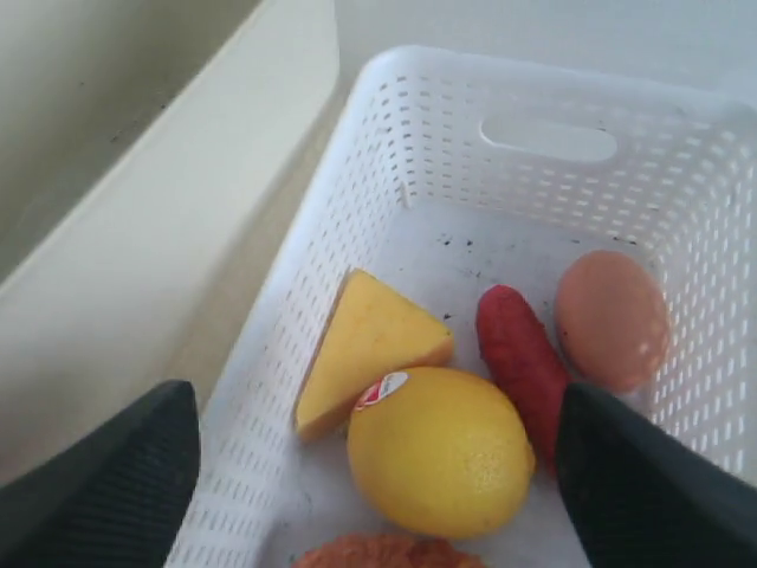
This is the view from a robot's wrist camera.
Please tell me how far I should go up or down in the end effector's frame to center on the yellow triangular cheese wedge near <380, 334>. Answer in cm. 3.2 down
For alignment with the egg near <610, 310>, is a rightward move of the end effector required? yes
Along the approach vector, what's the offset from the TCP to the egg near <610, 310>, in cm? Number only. 10.0
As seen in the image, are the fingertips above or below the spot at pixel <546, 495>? above
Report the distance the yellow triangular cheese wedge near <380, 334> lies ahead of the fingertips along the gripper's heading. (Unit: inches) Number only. 4.0
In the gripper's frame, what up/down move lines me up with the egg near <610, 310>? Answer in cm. 2.2 down
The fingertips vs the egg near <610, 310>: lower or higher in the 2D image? lower
